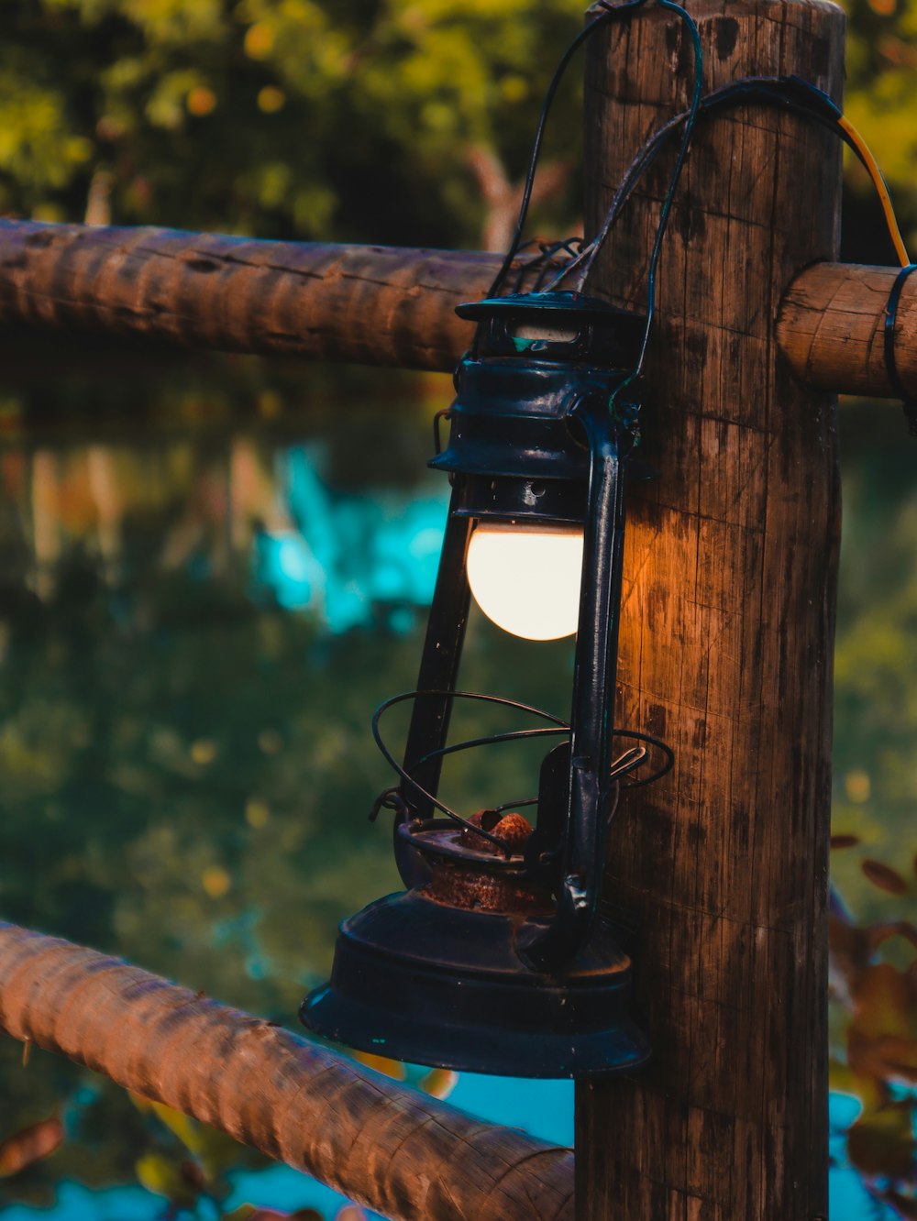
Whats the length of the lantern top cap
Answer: 69 millimetres
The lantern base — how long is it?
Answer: 116 millimetres
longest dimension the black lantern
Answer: 286 millimetres
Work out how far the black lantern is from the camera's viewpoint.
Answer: 911 millimetres
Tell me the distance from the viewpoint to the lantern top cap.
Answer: 908 millimetres
